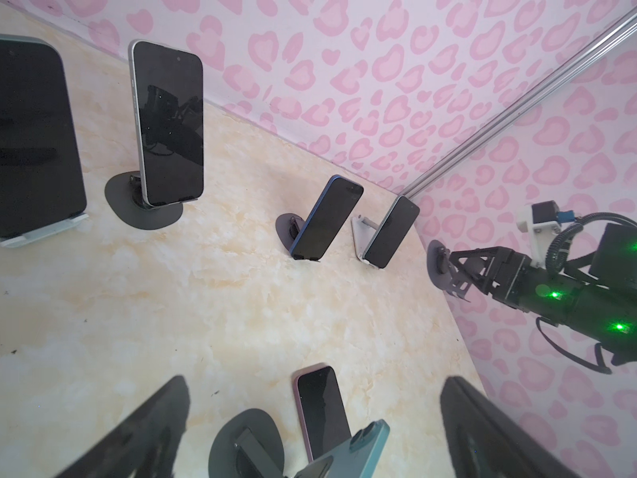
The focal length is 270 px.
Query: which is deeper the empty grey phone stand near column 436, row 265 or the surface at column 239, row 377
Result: The empty grey phone stand near column 436, row 265 is farther.
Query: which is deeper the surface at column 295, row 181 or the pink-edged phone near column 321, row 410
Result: The surface at column 295, row 181 is farther.
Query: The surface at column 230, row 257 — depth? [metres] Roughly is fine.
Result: The depth is 0.38 m.
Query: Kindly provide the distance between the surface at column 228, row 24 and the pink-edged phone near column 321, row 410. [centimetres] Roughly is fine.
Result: That's roughly 58 cm.
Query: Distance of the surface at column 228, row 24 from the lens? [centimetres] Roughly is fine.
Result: Estimated at 45 cm.
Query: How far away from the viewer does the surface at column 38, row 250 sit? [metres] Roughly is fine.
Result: Estimated at 0.25 m.
